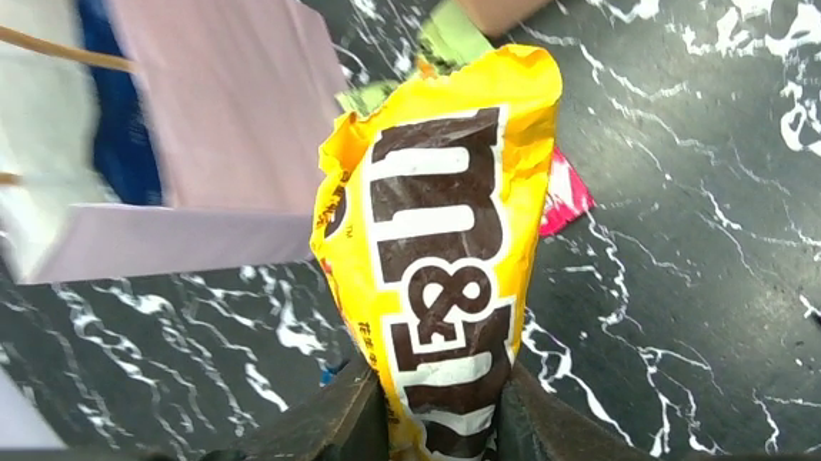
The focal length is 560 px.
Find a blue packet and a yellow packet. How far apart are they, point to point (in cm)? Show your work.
Blue packet: pixel (124, 163), depth ≈ 23.6 cm
Yellow packet: pixel (433, 191), depth ≈ 10.5 cm
Difference across the image ≈ 13.8 cm
Depth difference = 23.6 - 10.5 = 13.1 cm
Distance = √(difference across the image² + depth difference²) = √(13.8² + 13.1²) = 19.0 cm
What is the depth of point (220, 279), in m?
0.43
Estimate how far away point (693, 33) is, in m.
0.31
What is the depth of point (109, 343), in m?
0.48
